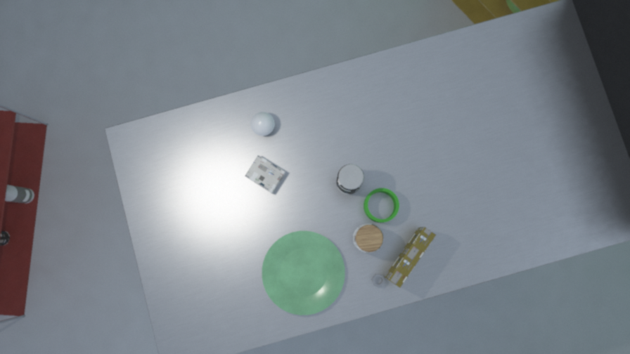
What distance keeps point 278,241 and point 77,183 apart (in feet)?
4.570

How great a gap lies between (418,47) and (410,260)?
613mm

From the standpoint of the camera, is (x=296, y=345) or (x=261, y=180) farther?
(x=296, y=345)

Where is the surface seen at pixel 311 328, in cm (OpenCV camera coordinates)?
(-1.1, 41.2, 141.0)

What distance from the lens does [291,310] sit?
55.20 inches

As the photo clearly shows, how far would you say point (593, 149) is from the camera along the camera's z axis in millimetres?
1452

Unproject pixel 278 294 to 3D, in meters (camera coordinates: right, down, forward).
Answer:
(-0.100, 0.321, 1.411)

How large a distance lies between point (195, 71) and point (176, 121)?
3.371 ft

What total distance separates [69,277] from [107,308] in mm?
225

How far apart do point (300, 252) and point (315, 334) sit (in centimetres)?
99.2

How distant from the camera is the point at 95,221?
2.368 metres

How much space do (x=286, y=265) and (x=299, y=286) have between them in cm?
6.5

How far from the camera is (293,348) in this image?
228.6 centimetres

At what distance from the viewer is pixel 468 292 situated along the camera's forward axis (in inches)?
90.57

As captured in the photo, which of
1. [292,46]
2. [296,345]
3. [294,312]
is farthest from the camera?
[292,46]

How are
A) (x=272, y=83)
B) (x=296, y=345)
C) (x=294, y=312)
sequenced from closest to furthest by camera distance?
(x=294, y=312) < (x=272, y=83) < (x=296, y=345)

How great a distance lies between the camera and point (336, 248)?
1419mm

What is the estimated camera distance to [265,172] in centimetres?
143.3

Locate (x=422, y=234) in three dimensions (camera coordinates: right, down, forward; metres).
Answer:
(0.279, 0.150, 1.342)

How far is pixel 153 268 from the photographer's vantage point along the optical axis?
4.713ft

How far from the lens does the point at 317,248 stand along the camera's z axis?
1.427 m

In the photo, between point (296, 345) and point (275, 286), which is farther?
point (296, 345)
